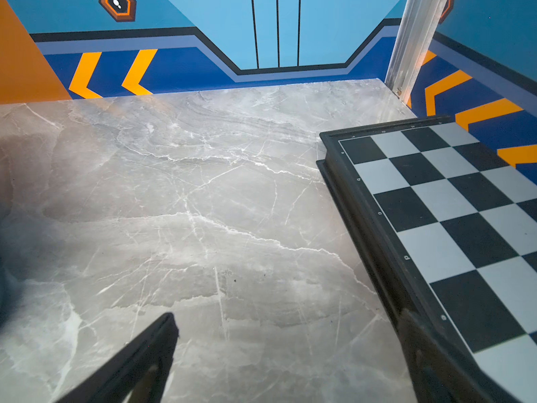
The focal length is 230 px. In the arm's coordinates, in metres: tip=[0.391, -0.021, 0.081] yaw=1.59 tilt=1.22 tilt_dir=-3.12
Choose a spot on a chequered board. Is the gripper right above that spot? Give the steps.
Chequered board: at (520, 271)
Where the gripper would land: (290, 360)
Gap right in the picture ≈ 0.147 m
Gap up in the picture ≈ 0.039 m
Picture right, in the arm's axes = (cos(yaw), sin(yaw)) = (cos(1.59), sin(1.59)) = (-0.019, 1.000)
Picture up, in the arm's axes = (-sin(yaw), cos(yaw)) = (-1.000, -0.019)
Move = gap right × picture right + gap up × picture up = 0.147 × (-0.019, 1.000) + 0.039 × (-1.000, -0.019) = (-0.042, 0.146) m
Goal = tip + move = (0.391, -0.021) + (-0.042, 0.146) = (0.349, 0.125) m
Length of the move = √((-0.042)² + 0.146²) = 0.152 m
Lined up (within 0.02 m)? 0.152 ≥ 0.02, so no
